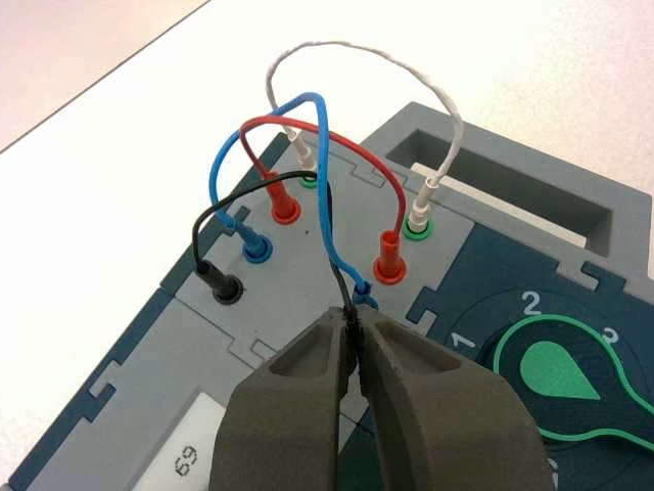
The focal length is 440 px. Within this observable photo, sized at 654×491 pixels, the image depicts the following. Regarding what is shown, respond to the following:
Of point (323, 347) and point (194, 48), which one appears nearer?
point (323, 347)

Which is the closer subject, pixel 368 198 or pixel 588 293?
pixel 588 293

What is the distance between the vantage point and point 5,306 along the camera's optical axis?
1.014ft

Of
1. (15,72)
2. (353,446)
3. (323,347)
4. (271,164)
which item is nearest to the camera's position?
(323,347)

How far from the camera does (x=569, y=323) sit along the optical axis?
154 mm

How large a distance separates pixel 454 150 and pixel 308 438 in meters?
0.112

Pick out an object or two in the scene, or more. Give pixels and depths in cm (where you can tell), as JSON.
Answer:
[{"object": "green-outlined knob", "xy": [594, 384], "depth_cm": 14.5}, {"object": "blue wire", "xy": [321, 153]}, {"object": "black wire", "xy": [240, 192]}, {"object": "small display", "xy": [185, 465], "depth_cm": 17.1}, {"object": "blue plug", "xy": [364, 297]}]

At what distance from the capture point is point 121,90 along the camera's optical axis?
15.10 inches

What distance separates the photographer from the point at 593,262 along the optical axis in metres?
0.181

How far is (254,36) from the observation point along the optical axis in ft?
1.274

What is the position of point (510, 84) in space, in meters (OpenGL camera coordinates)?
(0.137, 0.120, -0.332)

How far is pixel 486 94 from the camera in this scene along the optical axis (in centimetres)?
33.0

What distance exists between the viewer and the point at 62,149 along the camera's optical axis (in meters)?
0.363

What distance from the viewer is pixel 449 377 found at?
0.279ft

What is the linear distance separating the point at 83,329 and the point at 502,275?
0.867ft

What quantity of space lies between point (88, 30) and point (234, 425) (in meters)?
0.409

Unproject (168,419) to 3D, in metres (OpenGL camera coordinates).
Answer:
(-0.065, -0.071, -0.179)

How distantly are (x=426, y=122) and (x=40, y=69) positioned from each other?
33.2 cm
